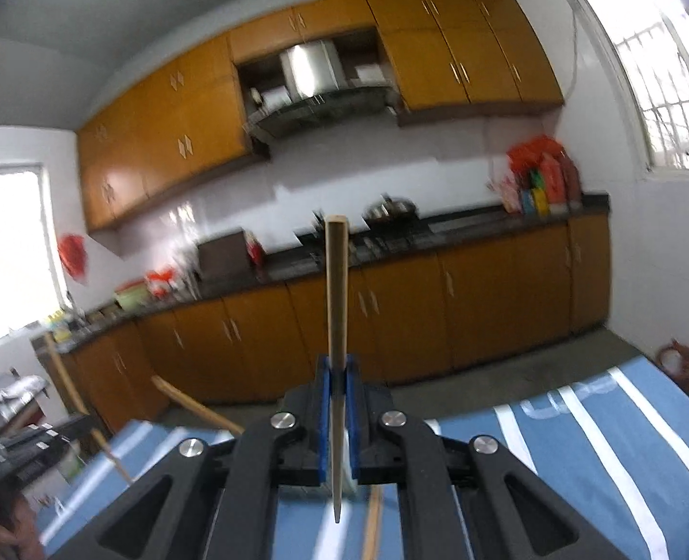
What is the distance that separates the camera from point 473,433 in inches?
15.31

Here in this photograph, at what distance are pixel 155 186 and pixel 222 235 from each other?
604mm

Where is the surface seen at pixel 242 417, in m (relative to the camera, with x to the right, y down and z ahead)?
(-0.600, 0.807, 1.541)

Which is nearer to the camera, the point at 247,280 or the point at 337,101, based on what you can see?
the point at 337,101

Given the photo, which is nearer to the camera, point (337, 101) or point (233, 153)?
point (337, 101)

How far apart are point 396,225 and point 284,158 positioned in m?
0.908

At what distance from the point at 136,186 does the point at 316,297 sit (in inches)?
58.63

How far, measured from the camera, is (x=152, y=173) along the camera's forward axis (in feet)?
5.135

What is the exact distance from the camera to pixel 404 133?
5.756 ft

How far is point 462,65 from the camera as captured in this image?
1.285 m

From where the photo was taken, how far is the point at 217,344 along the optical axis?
1560 millimetres

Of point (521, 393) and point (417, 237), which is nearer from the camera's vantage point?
point (521, 393)

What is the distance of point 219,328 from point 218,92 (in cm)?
141.8

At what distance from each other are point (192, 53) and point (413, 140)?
5.344 feet

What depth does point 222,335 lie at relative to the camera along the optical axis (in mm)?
1543

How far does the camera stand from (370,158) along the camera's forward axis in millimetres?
1810

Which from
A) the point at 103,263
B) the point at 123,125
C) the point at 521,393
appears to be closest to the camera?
the point at 521,393

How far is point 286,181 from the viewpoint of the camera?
188.5 centimetres

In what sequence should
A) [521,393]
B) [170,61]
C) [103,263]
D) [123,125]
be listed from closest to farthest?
1. [521,393]
2. [170,61]
3. [123,125]
4. [103,263]

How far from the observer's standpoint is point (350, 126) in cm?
177.3

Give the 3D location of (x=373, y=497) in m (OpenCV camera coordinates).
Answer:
(0.040, 0.287, 0.314)

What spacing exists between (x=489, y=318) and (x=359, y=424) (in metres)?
1.535

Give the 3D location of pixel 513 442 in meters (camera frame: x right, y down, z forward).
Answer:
(0.254, 0.239, 0.341)
